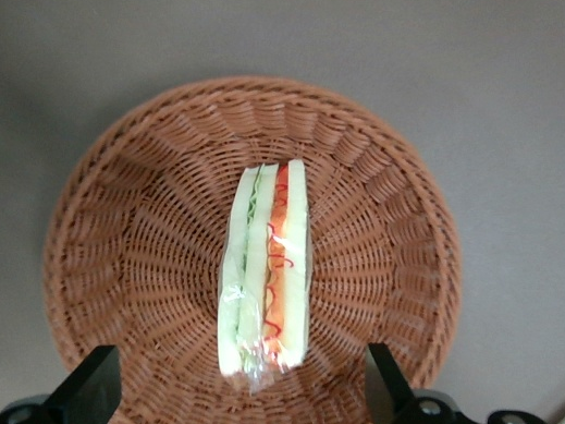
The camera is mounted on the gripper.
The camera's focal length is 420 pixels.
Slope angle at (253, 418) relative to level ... 58 deg
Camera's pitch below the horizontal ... 83 deg
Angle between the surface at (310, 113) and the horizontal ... 61 deg
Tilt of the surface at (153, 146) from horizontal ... 61 deg
